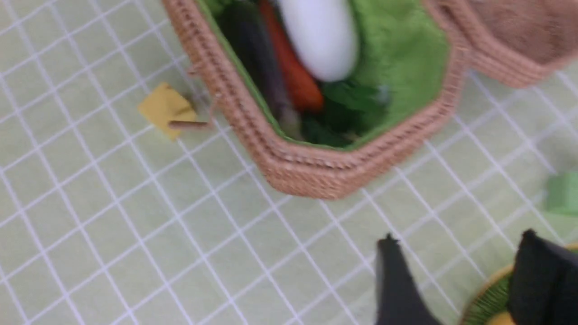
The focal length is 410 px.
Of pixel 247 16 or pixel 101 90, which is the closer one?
pixel 247 16

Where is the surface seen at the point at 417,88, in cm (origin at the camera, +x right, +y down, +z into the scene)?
(9.8, -6.7, 33.6)

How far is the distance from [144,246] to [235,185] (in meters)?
0.104

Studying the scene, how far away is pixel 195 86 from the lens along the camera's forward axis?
0.431m

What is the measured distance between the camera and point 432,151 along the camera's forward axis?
41.6 cm

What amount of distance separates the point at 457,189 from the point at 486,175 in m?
0.033

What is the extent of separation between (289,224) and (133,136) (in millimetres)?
184

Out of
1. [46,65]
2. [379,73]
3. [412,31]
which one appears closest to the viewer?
[412,31]

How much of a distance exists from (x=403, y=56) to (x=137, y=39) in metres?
0.285

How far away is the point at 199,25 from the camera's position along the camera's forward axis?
0.979 ft

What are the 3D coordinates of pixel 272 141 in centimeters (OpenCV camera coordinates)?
(-1.7, -1.9, 28.0)

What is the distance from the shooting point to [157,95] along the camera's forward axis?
39.0 centimetres

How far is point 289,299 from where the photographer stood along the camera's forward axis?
1.261 ft

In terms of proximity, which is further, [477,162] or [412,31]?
[477,162]

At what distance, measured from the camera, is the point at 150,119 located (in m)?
0.393

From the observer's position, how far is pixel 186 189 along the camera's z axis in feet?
1.344

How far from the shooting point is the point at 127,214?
40.4 cm

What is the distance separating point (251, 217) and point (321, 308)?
10.8 centimetres

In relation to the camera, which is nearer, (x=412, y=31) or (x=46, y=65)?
(x=412, y=31)

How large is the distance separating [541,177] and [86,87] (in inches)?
18.68

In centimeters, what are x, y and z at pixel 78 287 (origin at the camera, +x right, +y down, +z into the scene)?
(-20.7, 11.1, 38.8)

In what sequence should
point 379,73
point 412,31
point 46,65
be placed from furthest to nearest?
point 46,65
point 379,73
point 412,31

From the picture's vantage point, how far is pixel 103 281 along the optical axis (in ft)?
1.278
